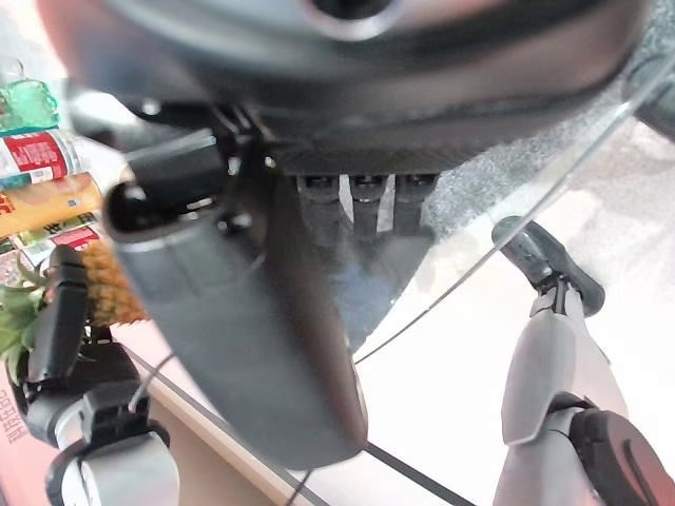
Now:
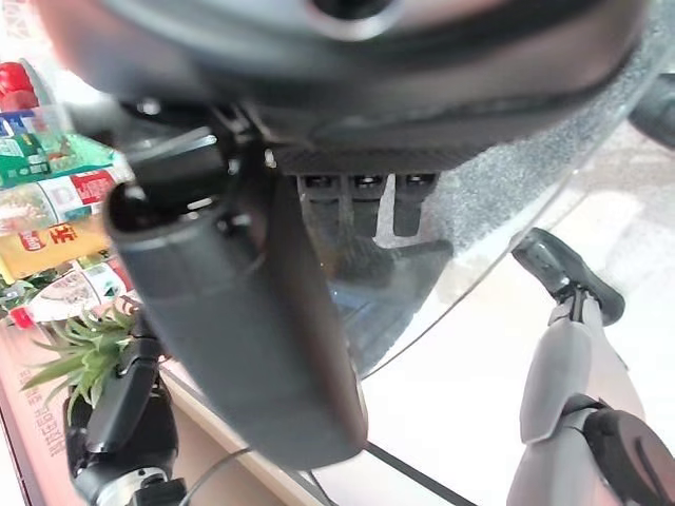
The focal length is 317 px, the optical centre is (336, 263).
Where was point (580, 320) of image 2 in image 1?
[563, 313]
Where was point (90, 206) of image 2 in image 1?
[28, 173]
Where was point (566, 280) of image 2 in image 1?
[549, 271]
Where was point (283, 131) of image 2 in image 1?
on the gripper
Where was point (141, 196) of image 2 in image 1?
on the gripper
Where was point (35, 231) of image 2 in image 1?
out of view
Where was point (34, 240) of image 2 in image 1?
out of view
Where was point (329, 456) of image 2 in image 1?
on the gripper
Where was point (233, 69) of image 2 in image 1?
on the gripper
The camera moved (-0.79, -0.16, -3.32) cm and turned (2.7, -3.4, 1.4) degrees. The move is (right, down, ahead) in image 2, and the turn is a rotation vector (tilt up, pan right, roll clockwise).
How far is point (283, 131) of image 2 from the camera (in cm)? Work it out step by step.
In image 1: it moves with the camera, so can't triangulate
Estimated depth: about 5.3 cm
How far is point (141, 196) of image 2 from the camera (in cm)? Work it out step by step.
In image 1: it moves with the camera, so can't triangulate
Estimated depth: about 5.6 cm
